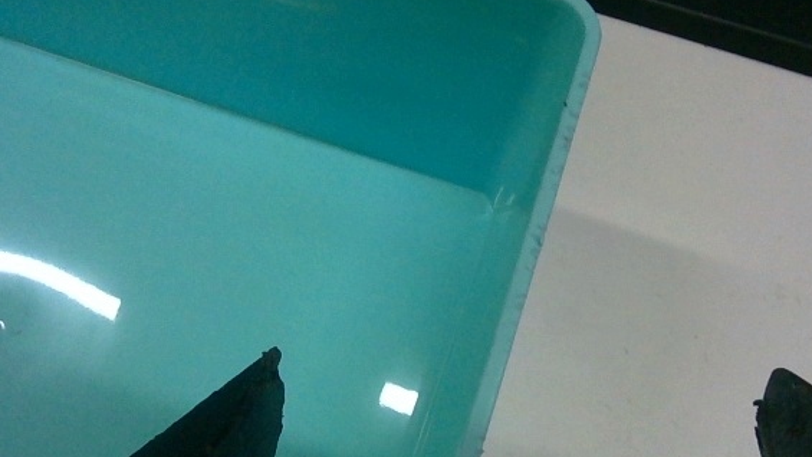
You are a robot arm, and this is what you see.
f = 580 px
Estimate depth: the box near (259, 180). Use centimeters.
22.0 cm

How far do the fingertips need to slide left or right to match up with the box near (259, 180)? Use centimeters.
left 9.2 cm

